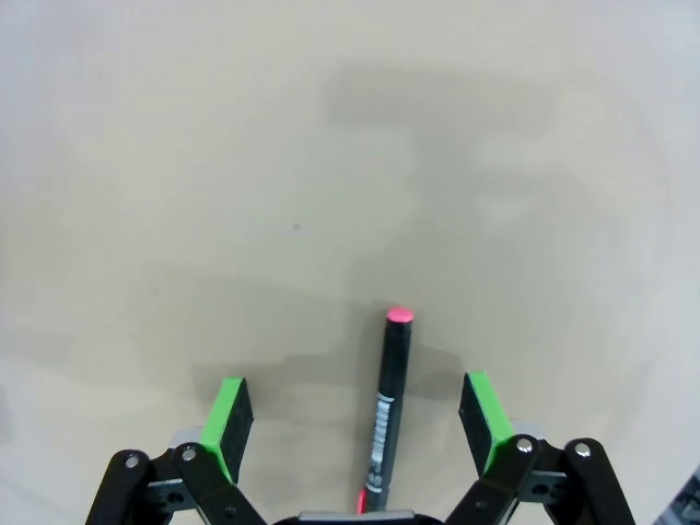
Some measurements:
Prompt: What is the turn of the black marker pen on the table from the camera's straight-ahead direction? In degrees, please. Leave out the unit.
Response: 9

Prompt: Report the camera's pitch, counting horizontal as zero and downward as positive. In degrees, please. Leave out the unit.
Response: 74

